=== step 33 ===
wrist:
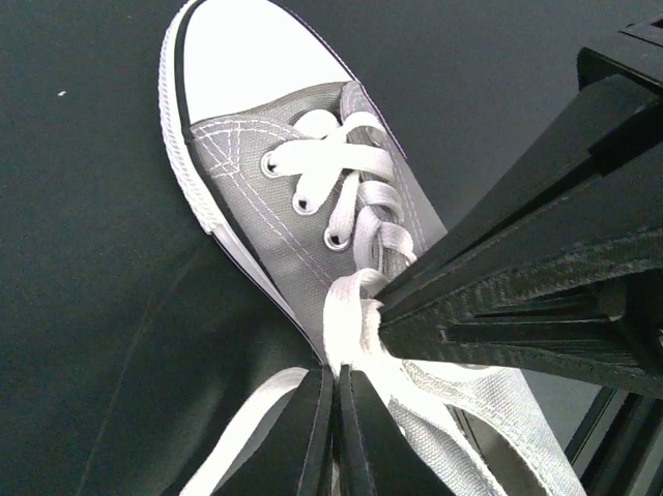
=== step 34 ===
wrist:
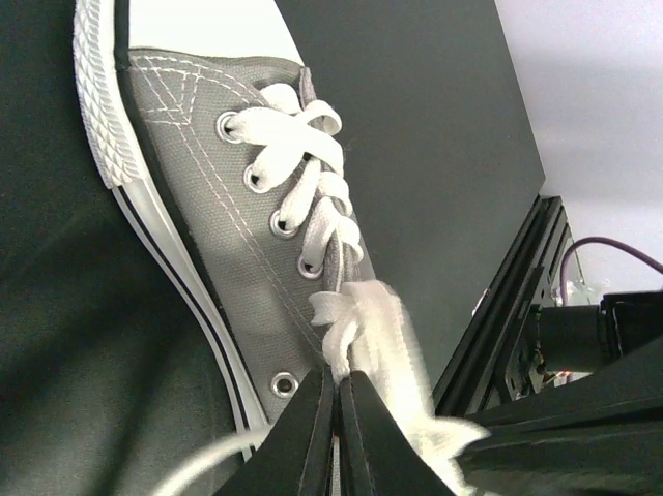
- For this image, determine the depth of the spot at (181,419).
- Depth: 14.0 centimetres.
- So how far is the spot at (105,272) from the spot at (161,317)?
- I'd say 2.4 centimetres.
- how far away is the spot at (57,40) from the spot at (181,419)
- Estimated: 13.0 centimetres.
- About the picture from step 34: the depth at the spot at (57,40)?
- The camera is 12.7 centimetres from the spot at (57,40).
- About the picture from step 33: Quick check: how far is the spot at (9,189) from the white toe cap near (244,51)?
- roughly 9.8 centimetres
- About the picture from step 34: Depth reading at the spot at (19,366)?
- I'd say 10.9 centimetres.
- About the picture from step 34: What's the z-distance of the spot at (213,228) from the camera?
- It's roughly 11.5 centimetres from the lens.
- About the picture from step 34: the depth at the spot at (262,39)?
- Somewhere near 13.4 centimetres.
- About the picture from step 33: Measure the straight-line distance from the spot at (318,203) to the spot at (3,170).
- Roughly 11.6 centimetres in a straight line.
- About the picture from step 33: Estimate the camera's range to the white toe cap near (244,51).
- Approximately 14.7 centimetres.
